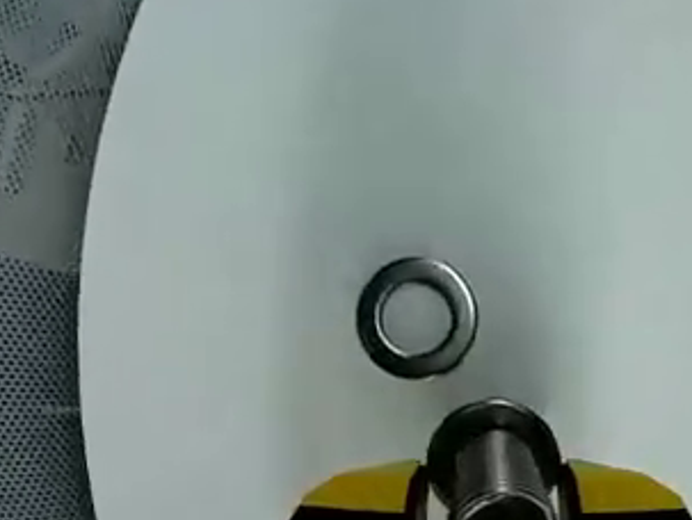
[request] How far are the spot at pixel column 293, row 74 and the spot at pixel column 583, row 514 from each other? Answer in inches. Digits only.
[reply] 6.6
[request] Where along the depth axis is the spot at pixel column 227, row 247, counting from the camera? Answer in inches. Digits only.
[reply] 6.6
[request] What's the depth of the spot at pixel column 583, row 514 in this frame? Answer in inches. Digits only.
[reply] 3.0
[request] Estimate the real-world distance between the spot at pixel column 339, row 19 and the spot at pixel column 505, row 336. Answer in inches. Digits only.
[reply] 5.2
